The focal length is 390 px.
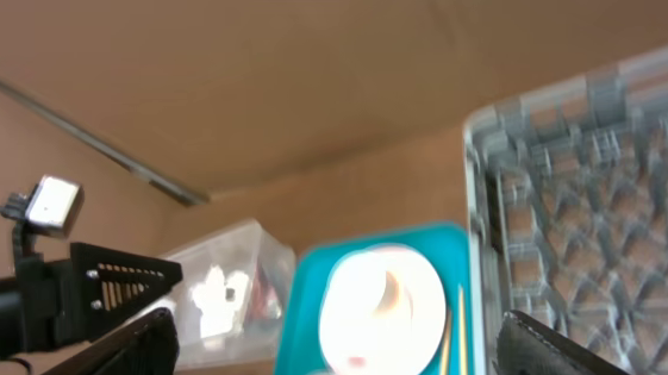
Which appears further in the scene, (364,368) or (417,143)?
(417,143)

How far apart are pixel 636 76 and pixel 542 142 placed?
111 millimetres

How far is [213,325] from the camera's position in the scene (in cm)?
66.9

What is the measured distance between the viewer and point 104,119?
32.16 inches

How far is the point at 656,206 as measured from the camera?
0.38 m

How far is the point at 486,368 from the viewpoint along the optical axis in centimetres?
32.0

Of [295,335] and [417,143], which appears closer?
[295,335]

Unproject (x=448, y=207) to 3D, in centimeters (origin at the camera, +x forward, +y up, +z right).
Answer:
(55.2, -2.9, 16.4)

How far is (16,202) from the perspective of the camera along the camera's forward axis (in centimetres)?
28.9

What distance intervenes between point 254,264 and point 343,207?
0.624 feet

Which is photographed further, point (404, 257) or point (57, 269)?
point (404, 257)

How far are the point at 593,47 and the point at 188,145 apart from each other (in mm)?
742

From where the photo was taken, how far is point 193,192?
1.02 meters

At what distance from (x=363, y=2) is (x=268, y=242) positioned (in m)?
0.39

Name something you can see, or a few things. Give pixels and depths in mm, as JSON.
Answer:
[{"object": "plate", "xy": [384, 312], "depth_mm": 444}]

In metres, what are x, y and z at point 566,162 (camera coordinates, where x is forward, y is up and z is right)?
(0.459, 0.030, 0.279)

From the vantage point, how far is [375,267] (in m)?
0.45

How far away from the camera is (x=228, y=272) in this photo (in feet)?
2.49
